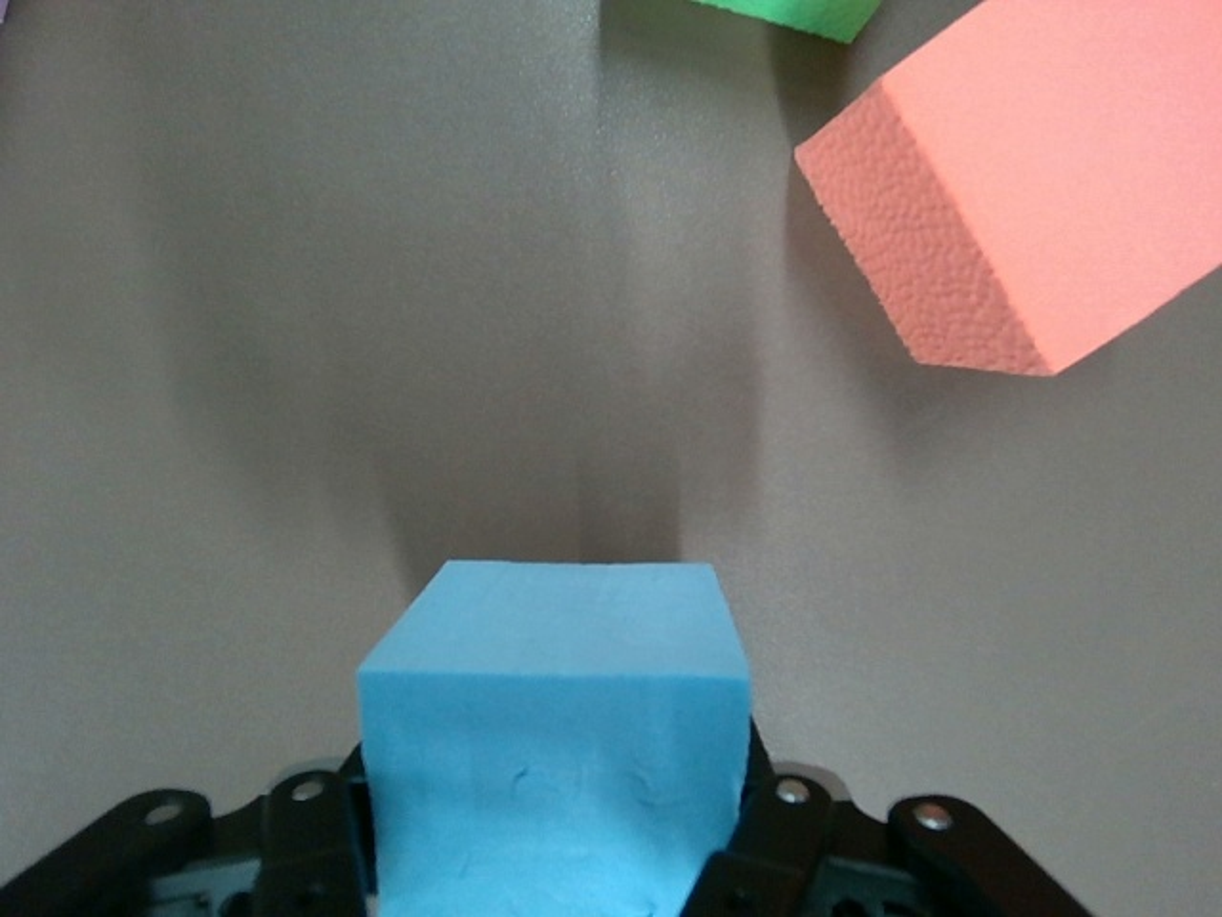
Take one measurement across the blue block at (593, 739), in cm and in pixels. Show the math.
Physical span ~ 5.6 cm
Edge pixels: (363, 739), (747, 739)
Apparent span = 747 - 363 = 384 px
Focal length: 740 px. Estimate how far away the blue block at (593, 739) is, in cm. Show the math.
Distance = focal length * physical span / apparent span = 740 * 5.6 / 384 = 10.8 cm
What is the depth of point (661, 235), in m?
0.180
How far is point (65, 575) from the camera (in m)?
0.192
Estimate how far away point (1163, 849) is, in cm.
21.2
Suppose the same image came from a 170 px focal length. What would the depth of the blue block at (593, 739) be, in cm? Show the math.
Distance = focal length * physical span / apparent span = 170 * 5.6 / 384 = 2.5 cm
